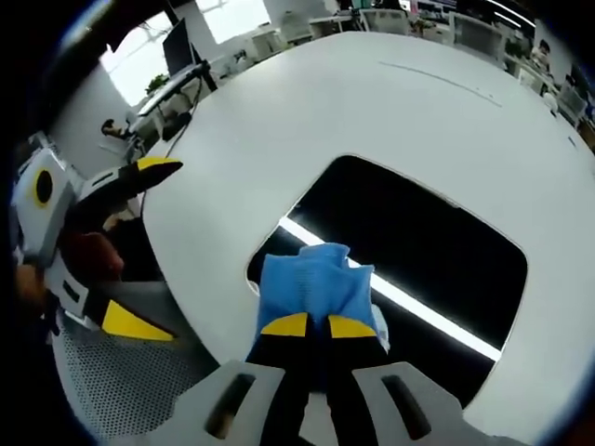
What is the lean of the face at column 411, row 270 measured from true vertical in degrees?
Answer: 90
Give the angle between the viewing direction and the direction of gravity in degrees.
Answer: 32
